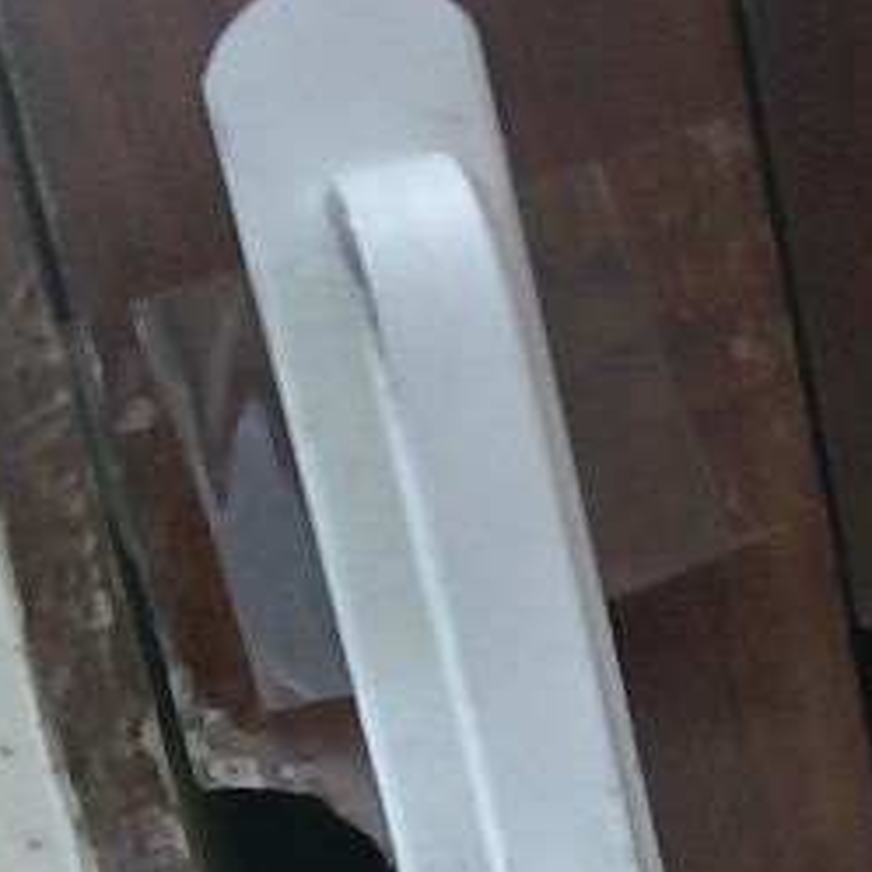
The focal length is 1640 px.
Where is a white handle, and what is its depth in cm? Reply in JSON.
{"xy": [351, 106], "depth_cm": 16.5}
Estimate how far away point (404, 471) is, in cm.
15.6
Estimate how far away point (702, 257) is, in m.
0.19
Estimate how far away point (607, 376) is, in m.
0.19
